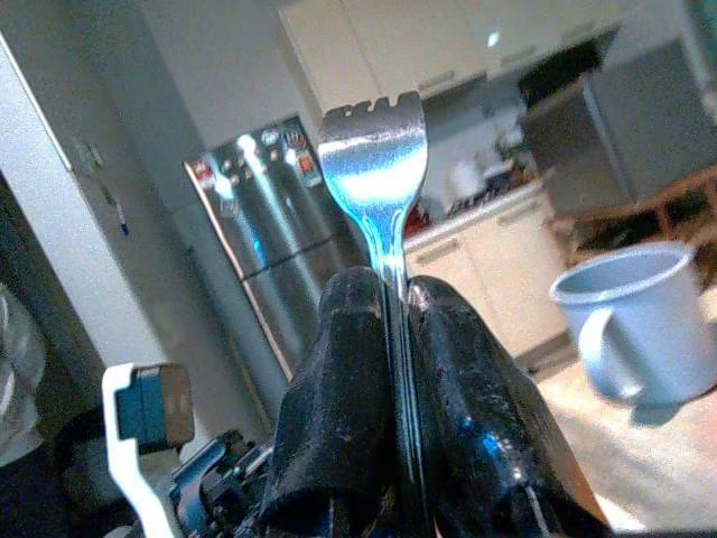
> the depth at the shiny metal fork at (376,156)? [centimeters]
About 11.4 cm
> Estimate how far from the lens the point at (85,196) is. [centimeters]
About 111.4 cm
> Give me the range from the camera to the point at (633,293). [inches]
About 10.8 in
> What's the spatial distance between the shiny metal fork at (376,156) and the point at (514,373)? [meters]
About 0.065 m
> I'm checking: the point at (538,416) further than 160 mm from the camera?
No
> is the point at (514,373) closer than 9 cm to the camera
Yes
